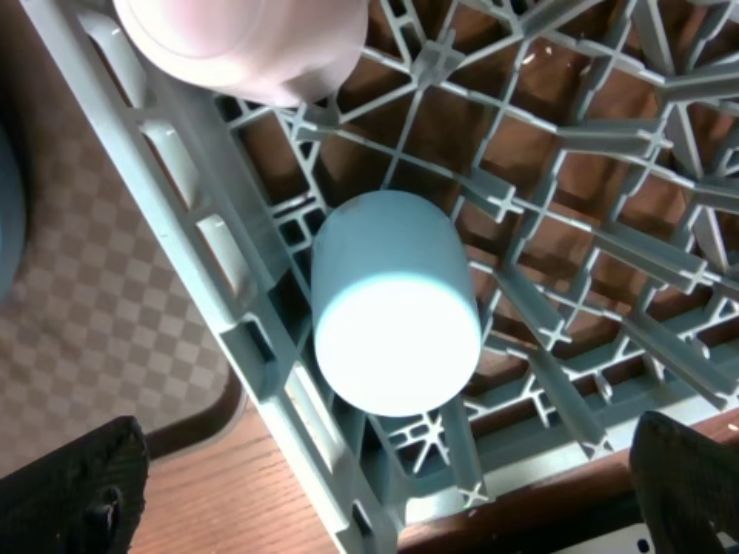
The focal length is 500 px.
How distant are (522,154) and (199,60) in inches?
6.49

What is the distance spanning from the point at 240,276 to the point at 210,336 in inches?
3.41

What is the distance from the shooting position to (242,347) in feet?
0.627

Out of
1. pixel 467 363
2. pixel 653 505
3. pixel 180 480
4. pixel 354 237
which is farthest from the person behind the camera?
pixel 180 480

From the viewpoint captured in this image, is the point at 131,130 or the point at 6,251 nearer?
the point at 131,130

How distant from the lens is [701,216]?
245 mm

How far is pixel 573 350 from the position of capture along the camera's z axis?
0.923 ft

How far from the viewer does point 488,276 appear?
0.859 ft

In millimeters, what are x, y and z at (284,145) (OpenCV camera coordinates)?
(-43, -66, 252)

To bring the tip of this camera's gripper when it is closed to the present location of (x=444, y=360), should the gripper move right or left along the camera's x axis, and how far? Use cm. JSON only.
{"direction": "right", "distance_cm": 2.4}

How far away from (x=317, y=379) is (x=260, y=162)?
0.369 ft

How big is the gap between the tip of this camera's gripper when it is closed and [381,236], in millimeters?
106

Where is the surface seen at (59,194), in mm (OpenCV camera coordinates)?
(-162, -43, 261)

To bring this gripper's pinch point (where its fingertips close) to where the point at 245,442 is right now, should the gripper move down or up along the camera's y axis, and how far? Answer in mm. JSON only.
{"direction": "down", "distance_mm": 66}

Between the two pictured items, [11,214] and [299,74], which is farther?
[11,214]

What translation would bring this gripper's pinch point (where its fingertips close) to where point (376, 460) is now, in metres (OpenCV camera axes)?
(0.003, 0.067, 0.180)

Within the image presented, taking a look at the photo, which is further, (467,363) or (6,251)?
(6,251)

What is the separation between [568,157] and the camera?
252mm

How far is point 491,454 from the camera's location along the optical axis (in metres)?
0.285

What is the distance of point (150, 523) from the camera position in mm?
324

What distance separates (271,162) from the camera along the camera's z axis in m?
0.254

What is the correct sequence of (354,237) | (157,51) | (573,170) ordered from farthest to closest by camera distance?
1. (573,170)
2. (354,237)
3. (157,51)

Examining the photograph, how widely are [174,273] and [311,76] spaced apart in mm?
140

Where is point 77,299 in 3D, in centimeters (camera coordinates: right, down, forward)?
(-16.1, 1.2, 27.7)

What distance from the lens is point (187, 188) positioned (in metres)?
0.201

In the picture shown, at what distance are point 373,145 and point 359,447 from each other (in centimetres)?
14.8

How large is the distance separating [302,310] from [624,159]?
0.174m
